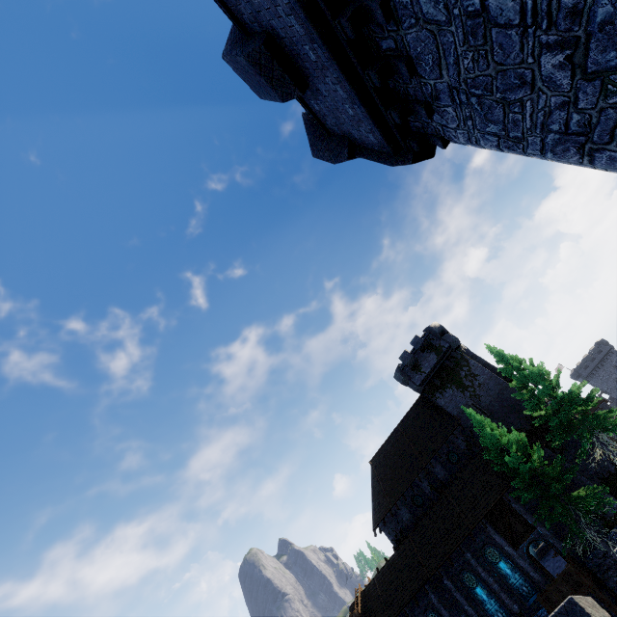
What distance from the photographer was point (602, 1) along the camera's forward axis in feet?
10.0

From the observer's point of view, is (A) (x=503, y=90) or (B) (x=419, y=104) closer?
(A) (x=503, y=90)

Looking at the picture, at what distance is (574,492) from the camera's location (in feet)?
76.7

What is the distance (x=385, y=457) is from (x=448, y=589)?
12.9m

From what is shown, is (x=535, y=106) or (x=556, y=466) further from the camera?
(x=556, y=466)

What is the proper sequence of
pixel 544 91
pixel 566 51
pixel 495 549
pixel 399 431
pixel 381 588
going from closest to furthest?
1. pixel 566 51
2. pixel 544 91
3. pixel 495 549
4. pixel 381 588
5. pixel 399 431

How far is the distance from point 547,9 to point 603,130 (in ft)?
6.32

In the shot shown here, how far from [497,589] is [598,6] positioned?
1377 inches

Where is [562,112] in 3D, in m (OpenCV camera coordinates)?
(3.64, -2.81, 4.42)

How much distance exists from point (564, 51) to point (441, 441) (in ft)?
114

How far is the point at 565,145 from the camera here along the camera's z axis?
4.92m

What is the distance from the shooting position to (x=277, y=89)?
24.0 ft

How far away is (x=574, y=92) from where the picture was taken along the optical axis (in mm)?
4047

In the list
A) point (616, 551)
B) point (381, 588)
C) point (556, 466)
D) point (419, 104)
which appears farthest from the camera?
point (381, 588)

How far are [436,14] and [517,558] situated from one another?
34015 millimetres

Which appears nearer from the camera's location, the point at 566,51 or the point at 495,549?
the point at 566,51

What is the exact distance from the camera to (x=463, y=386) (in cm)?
3241

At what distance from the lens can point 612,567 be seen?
20984 mm

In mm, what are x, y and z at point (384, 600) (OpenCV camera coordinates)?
(7241, 27901, 29516)

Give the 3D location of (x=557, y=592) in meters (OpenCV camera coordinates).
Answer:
(16.52, 18.82, 20.45)

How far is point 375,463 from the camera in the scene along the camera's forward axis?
38406mm

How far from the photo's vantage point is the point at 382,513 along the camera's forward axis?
3375 centimetres

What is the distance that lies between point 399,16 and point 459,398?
34.2m
